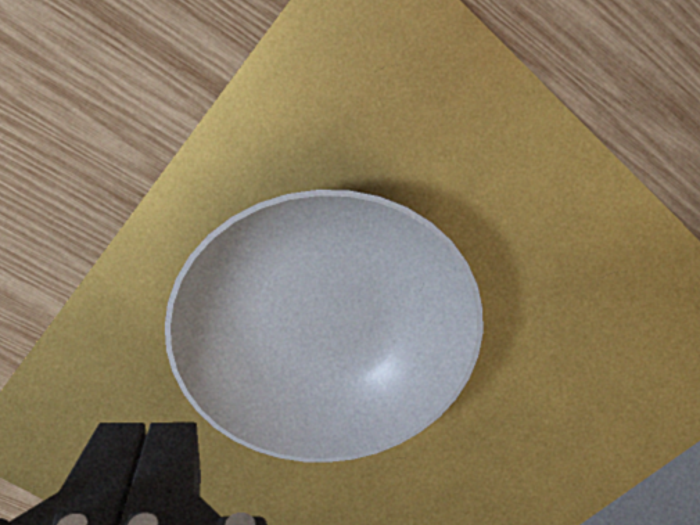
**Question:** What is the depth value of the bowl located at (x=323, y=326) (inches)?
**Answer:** 14.8 in

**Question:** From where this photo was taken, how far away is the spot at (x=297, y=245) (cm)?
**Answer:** 35.1 cm

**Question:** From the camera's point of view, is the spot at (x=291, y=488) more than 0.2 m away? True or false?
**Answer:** true

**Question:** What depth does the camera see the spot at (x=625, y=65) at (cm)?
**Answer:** 33.4 cm

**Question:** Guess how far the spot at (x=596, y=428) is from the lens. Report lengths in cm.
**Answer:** 43.3 cm

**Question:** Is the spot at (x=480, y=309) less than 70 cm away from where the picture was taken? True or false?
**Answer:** true

